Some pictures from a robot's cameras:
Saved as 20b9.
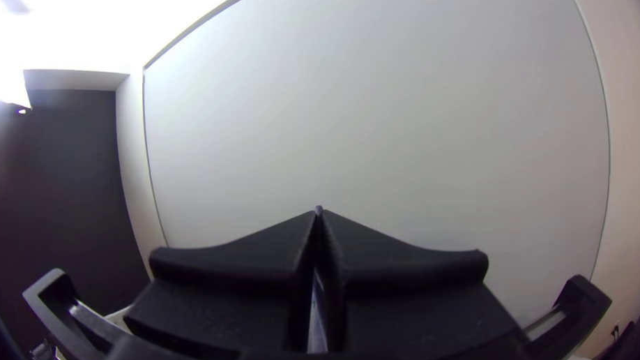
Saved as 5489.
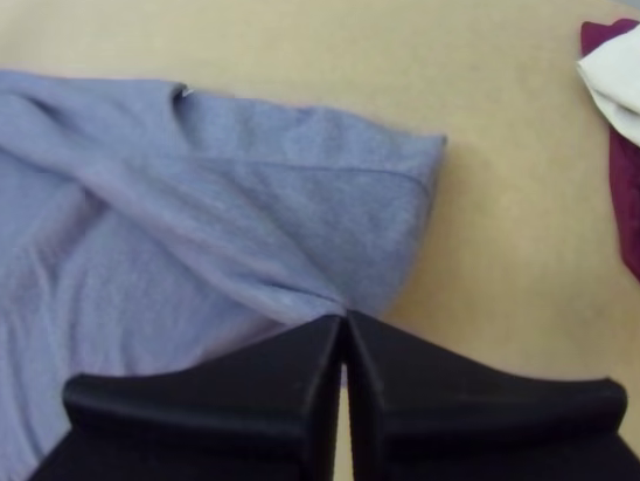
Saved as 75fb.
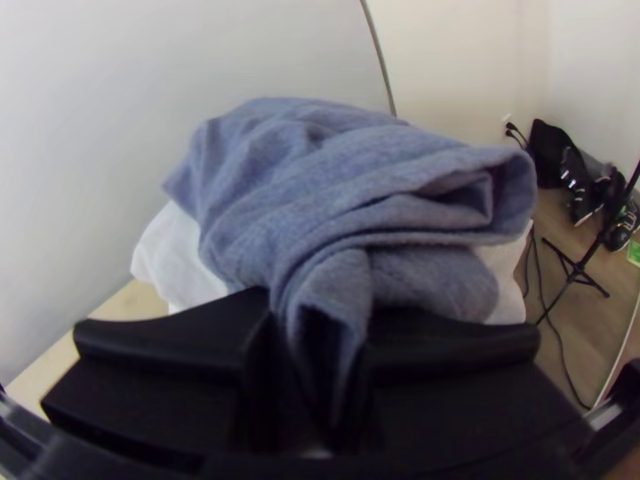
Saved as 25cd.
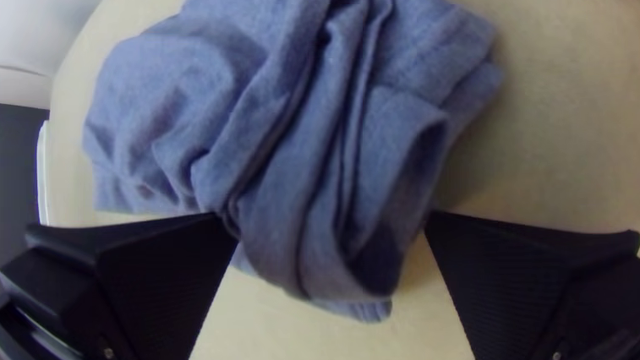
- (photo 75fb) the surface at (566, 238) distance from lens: 1101 mm
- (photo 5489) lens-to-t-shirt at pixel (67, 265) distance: 231 mm
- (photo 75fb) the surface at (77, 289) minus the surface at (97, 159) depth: 114 mm
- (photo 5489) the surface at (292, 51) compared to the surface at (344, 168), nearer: The surface at (344, 168)
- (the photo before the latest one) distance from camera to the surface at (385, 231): 82 mm
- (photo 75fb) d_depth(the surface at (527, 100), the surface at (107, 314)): 548 mm
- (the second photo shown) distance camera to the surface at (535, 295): 201 mm
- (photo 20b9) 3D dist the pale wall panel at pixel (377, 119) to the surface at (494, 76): 320 mm
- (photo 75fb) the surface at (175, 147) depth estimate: 457 mm
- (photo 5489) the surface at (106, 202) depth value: 227 mm
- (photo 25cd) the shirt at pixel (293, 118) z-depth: 87 mm
